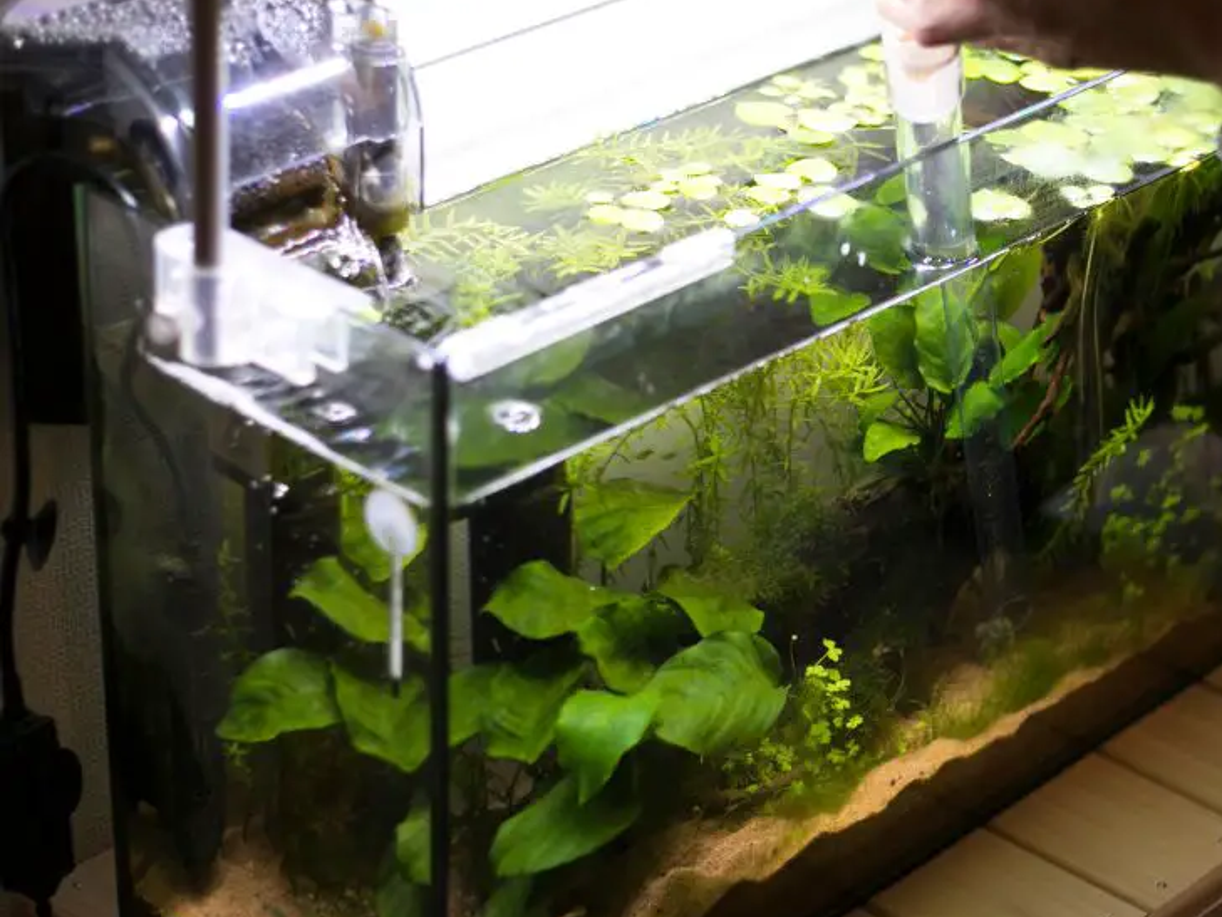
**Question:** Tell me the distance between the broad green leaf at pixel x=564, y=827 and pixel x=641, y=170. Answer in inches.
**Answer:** 10.0 in

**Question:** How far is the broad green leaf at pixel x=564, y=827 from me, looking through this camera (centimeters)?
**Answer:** 111.2 cm

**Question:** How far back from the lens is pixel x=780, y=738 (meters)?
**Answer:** 1.192 m

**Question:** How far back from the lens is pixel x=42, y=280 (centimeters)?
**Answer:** 110.8 cm

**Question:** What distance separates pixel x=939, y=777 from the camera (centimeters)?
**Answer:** 127.7 cm

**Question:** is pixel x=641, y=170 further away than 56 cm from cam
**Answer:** yep

